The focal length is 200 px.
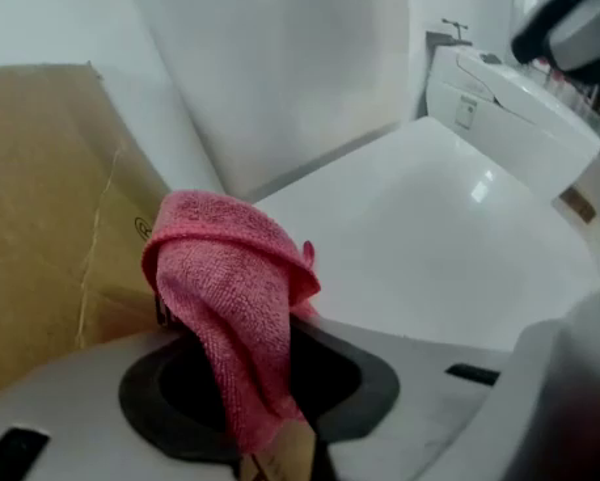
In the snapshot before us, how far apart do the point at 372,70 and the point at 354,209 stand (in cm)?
19.8

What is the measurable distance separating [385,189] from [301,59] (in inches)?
6.49

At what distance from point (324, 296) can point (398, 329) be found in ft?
0.214

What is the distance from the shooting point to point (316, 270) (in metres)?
0.175

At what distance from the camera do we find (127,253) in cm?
12.6

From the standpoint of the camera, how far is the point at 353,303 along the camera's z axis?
0.161 meters

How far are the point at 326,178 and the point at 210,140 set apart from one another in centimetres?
13.4

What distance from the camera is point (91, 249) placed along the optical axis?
0.085 m

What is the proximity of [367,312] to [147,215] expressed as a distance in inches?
9.82

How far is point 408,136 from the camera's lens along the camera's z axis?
0.853 ft

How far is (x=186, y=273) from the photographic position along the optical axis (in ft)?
0.212

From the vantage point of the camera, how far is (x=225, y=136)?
0.177 meters

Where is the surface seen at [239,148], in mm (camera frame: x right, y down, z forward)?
(-64, -100, 194)

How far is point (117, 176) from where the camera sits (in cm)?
14.6

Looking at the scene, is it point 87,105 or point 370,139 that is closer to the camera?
point 87,105

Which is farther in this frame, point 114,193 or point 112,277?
point 114,193

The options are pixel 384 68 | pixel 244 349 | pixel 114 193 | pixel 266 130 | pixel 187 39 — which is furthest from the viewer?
pixel 384 68

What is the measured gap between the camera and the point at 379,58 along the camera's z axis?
204mm

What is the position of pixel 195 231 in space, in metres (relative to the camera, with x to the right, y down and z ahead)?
(-0.040, -0.003, 0.070)

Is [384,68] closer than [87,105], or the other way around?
[87,105]

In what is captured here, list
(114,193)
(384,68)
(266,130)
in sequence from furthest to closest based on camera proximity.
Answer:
(384,68) → (266,130) → (114,193)

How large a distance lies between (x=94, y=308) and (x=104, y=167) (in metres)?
0.145

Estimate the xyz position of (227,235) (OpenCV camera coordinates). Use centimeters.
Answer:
(-2.8, -0.2, 7.4)
